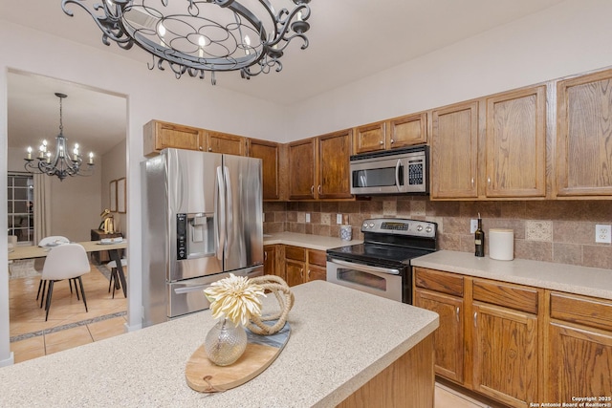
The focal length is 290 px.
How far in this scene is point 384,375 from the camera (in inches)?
37.5

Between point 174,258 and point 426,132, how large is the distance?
230 cm

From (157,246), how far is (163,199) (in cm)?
44

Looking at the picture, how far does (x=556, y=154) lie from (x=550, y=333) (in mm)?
1070

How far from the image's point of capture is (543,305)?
5.35ft

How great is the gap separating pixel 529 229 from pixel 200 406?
2424 millimetres

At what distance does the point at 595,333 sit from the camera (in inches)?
58.3

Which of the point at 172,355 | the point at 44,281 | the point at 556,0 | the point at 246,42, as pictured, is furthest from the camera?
the point at 44,281

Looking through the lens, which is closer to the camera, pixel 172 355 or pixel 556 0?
pixel 172 355

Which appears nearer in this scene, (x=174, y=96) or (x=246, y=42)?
(x=246, y=42)

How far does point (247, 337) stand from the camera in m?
0.91

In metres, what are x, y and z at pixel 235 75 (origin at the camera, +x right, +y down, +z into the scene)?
(-0.76, -1.40, 3.14)

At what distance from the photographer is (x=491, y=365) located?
1.82m

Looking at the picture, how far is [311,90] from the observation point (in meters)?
3.60

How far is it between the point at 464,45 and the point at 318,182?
184cm

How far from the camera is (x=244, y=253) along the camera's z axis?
2.72 metres

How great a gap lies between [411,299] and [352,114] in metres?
2.14

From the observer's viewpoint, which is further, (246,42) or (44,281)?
(44,281)

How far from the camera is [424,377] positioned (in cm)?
114

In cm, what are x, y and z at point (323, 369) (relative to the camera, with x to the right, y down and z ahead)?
(5, 45, 80)

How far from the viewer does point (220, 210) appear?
2561 millimetres

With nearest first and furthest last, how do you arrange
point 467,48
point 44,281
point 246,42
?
point 246,42, point 467,48, point 44,281

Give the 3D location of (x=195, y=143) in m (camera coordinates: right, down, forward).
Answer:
(-1.10, -0.60, 2.88)
